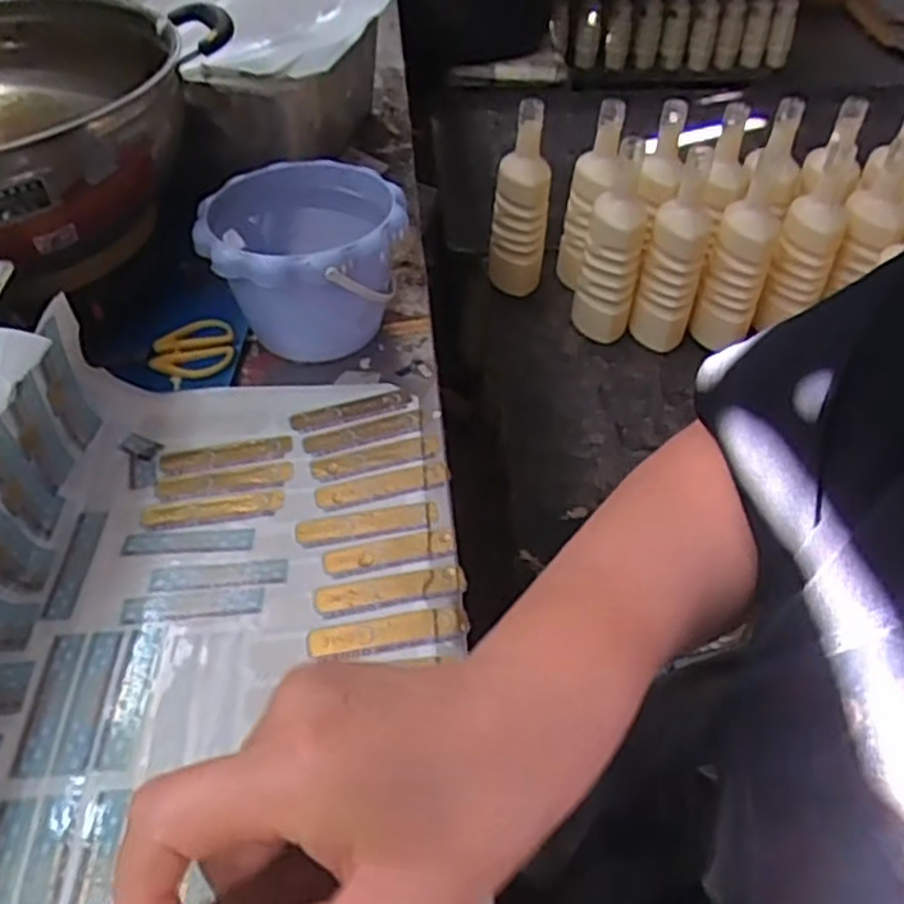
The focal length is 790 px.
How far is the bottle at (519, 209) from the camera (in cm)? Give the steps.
Opposite edges: (532, 97), (511, 296)
True span ≈ 28.0 cm
Apparent span = sqrt((532 - 511)^2 + (296 - 97)^2) = 200 px
Depth = focal length * true span / apparent span = 790 * 28.0 / 200 = 110.6 cm
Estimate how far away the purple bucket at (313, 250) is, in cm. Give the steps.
Opposite edges: (191, 232), (405, 230)
True span ≈ 17.2 cm
Apparent span = sqrt((405 - 191)^2 + (232 - 230)^2) = 214 px
Depth = focal length * true span / apparent span = 790 * 17.2 / 214 = 63.5 cm
